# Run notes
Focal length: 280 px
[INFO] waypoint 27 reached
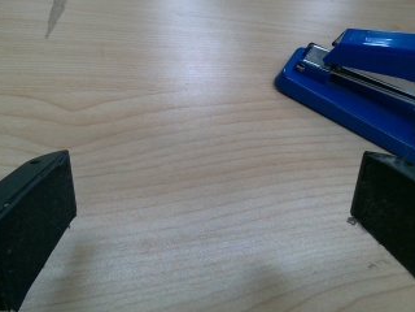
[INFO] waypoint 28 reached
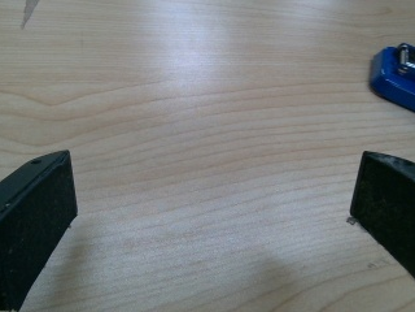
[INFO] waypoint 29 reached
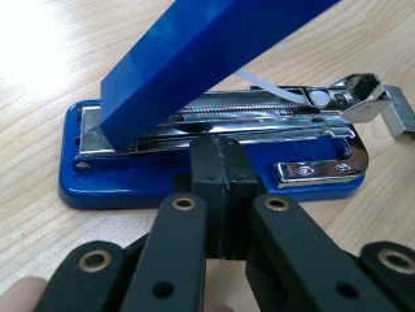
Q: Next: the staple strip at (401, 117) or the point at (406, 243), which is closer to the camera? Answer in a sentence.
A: Of the staple strip at (401, 117) and the point at (406, 243), the camera is closer to the point at (406, 243).
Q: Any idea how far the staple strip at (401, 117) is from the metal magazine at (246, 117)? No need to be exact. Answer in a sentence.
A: Between the staple strip at (401, 117) and the metal magazine at (246, 117), the distance is 4 inches.
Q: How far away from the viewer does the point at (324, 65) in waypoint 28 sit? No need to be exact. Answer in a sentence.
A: The point at (324, 65) in waypoint 28 is at a depth of 8 inches.
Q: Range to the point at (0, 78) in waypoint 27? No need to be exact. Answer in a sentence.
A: The distance from the camera to the point at (0, 78) in waypoint 27 is 6 inches.
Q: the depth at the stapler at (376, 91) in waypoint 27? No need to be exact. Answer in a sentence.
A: Relative to the camera, the stapler at (376, 91) in waypoint 27 sits at a depth of 7 inches.
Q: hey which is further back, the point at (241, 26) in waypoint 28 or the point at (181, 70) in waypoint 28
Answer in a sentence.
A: For the point at (241, 26) in waypoint 28 versus the point at (181, 70) in waypoint 28, the deeper object is the point at (241, 26) in waypoint 28.
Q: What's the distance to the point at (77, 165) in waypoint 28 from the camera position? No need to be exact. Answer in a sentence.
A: The camera is separated from the point at (77, 165) in waypoint 28 by 5 inches.
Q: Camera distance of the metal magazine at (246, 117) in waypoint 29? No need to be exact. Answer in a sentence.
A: The depth at the metal magazine at (246, 117) in waypoint 29 is 4 inches.
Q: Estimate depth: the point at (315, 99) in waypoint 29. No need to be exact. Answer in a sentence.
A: The depth at the point at (315, 99) in waypoint 29 is 5 inches.
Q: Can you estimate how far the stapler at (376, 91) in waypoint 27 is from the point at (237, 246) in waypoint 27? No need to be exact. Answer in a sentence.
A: The stapler at (376, 91) in waypoint 27 lies at a distance from the point at (237, 246) in waypoint 27 of about 5 inches.
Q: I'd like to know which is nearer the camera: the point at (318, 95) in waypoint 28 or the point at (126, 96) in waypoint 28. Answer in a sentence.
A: Of the point at (318, 95) in waypoint 28 and the point at (126, 96) in waypoint 28, nearest the camera position is the point at (126, 96) in waypoint 28.
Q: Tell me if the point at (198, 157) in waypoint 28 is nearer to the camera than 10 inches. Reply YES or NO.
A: YES
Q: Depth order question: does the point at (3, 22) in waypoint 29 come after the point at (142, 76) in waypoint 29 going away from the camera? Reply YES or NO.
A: YES
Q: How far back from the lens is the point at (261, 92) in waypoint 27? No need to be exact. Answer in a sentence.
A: The depth of the point at (261, 92) in waypoint 27 is 7 inches.
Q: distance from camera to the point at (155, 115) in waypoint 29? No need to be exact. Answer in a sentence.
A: Seen from the camera, the point at (155, 115) in waypoint 29 lies at a depth of 3 inches.
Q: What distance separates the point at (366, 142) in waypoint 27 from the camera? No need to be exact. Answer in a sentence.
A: The point at (366, 142) in waypoint 27 has a depth from the camera of 7 inches.
